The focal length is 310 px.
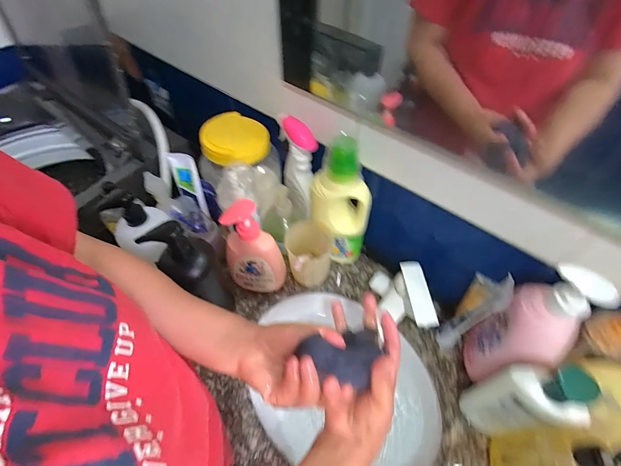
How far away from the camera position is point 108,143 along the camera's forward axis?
65.2 cm

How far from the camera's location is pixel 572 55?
60.7cm

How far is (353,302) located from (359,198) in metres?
0.21

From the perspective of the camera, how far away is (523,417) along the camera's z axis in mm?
370

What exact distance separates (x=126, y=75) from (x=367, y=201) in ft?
2.66

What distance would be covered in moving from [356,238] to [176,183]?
345mm

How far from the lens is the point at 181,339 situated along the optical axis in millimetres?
345

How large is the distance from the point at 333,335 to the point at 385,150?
0.29m

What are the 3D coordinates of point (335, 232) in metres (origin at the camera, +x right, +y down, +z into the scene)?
(0.047, 0.000, 0.570)

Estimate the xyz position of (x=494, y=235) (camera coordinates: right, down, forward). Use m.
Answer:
(0.262, 0.004, 0.441)

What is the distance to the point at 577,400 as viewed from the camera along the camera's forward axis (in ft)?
1.04

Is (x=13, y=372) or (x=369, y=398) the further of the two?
(x=369, y=398)

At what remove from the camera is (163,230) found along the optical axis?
15.35 inches

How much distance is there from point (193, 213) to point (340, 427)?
42.7 centimetres

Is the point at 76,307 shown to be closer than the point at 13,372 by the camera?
No

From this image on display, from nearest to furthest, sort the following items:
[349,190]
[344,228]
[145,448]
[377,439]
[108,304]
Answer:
1. [145,448]
2. [108,304]
3. [377,439]
4. [349,190]
5. [344,228]

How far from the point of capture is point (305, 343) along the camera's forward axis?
0.35 m

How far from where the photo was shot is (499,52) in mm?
641

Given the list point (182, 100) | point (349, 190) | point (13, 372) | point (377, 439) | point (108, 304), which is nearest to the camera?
point (13, 372)

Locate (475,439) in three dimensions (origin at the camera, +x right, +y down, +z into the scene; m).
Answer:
(0.252, 0.315, 0.470)

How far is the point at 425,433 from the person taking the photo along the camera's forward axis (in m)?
0.57

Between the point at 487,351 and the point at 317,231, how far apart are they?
1.081 ft

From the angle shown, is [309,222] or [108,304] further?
[309,222]
